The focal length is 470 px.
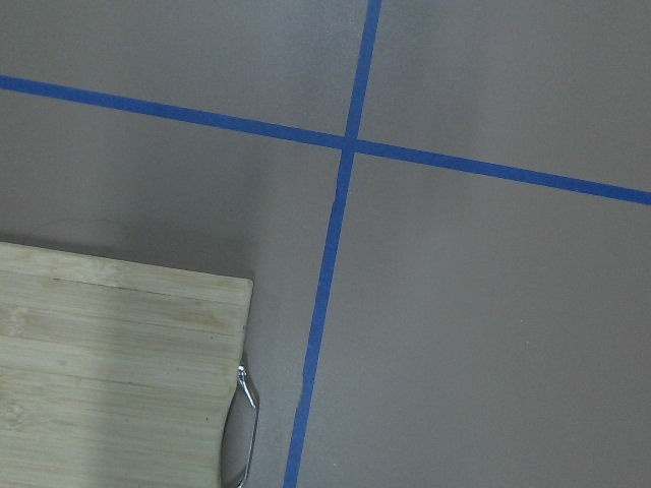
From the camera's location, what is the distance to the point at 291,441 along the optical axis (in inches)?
14.17

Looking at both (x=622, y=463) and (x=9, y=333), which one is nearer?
(x=9, y=333)

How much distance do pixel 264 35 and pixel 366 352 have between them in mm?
256

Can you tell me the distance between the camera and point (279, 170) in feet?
1.18

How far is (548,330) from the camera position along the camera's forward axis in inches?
14.53

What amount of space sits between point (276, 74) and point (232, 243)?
5.27 inches

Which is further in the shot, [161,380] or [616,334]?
[616,334]

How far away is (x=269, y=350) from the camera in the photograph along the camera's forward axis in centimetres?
36.0

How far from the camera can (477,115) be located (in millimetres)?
367

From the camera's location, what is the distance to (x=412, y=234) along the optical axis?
1.197 ft

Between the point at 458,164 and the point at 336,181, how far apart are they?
0.315 feet

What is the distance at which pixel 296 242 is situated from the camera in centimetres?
36.1

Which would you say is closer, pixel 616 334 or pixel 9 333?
pixel 9 333

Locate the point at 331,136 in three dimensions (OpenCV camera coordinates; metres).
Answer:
(0.003, -0.082, 0.362)

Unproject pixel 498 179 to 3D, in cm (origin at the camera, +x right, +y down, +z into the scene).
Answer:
(13.5, -4.9, 36.8)

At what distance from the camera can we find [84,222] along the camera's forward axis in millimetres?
355

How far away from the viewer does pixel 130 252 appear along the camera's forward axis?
0.36 metres

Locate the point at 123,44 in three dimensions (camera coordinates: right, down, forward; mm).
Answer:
(-154, -151, 356)

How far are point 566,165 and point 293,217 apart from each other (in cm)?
21.8

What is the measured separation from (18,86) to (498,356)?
0.42 m

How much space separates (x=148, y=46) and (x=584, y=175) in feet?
1.16
